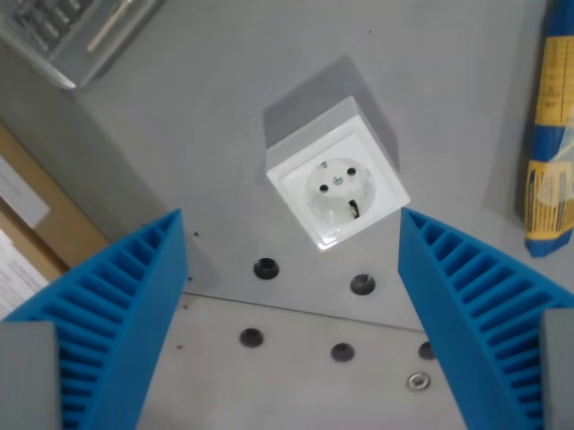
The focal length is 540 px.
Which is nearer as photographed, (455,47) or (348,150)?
(348,150)

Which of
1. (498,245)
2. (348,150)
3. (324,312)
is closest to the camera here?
(348,150)

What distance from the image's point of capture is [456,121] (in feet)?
1.110

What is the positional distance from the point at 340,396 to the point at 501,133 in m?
0.234

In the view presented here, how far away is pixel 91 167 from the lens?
35.4 centimetres

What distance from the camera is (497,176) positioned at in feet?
1.157

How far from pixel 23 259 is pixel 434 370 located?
0.300m

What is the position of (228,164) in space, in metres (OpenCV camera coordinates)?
(-0.040, -0.037, 0.351)

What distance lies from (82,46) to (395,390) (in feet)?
1.081

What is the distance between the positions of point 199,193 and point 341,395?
201 mm

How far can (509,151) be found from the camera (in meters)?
0.346

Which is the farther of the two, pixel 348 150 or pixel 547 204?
pixel 547 204

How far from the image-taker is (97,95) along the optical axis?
33.4 centimetres

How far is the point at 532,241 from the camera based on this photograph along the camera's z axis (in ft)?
1.101

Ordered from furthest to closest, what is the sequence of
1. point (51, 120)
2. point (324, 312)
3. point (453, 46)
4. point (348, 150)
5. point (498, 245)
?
point (324, 312) > point (498, 245) > point (51, 120) > point (453, 46) > point (348, 150)

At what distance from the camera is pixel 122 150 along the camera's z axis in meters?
0.349

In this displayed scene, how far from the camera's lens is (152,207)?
365 millimetres

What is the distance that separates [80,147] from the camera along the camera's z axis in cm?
34.8

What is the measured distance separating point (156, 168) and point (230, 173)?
4.8 centimetres

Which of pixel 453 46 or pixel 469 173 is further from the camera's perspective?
pixel 469 173

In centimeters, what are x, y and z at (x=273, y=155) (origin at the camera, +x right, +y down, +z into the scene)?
(-1.0, -4.0, 32.9)

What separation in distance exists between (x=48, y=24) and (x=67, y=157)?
0.083 metres

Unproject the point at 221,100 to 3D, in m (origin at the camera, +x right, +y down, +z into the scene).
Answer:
(-0.042, -0.074, 0.334)
